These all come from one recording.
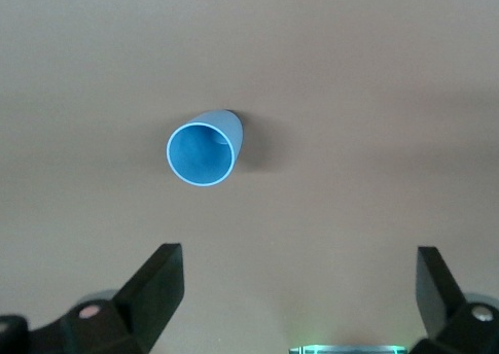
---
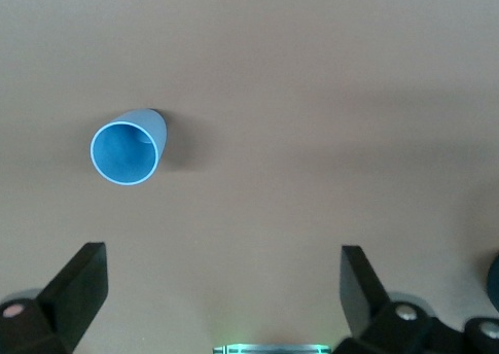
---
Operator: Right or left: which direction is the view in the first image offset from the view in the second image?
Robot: left
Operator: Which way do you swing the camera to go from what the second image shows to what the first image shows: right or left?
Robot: left
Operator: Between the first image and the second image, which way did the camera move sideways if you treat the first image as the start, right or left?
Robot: right
